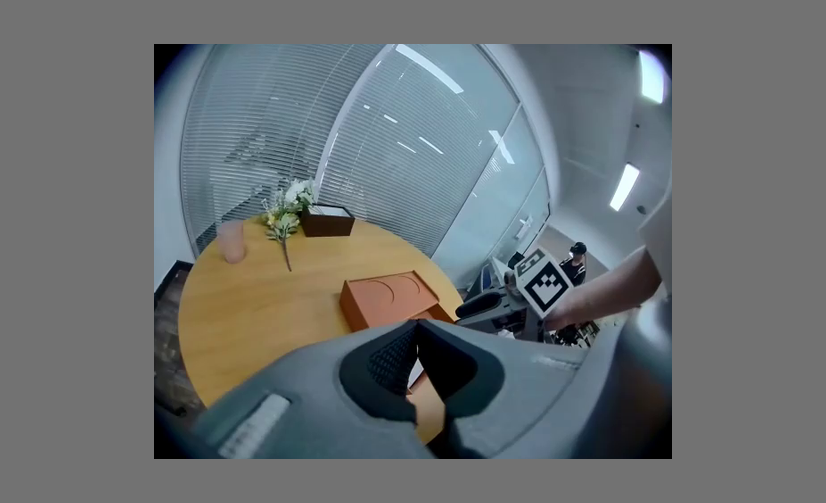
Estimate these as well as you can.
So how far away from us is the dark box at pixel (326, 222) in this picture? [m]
roughly 0.49 m
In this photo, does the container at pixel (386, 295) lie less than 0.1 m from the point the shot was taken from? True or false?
false
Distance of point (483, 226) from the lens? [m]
roughly 1.47 m
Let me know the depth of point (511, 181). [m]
roughly 1.22 m
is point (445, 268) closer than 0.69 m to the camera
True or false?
false
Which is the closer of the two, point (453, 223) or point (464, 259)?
point (453, 223)
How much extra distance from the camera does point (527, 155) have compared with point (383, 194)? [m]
roughly 0.23 m
